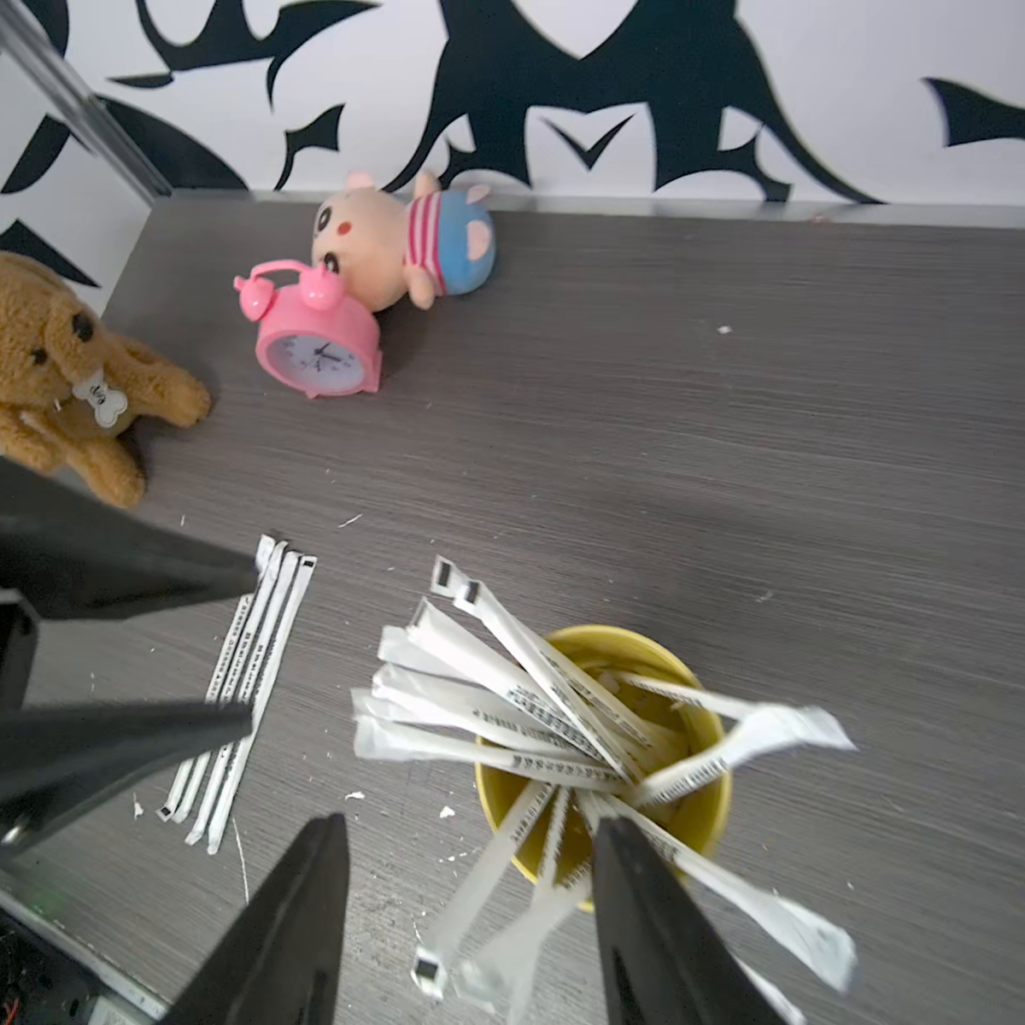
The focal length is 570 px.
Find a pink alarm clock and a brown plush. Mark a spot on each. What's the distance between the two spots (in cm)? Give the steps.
Pink alarm clock: at (319, 329), depth ≈ 47.0 cm
Brown plush: at (11, 336), depth ≈ 43.8 cm
Offset across the image ≈ 22.6 cm
Depth offset = 47.0 - 43.8 = 3.2 cm
Total distance = sqrt(offset across the image^2 + depth offset^2) = sqrt(22.6^2 + 3.2^2) = 22.8 cm
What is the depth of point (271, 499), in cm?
55.3
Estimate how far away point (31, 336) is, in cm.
44.5
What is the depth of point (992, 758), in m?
0.343
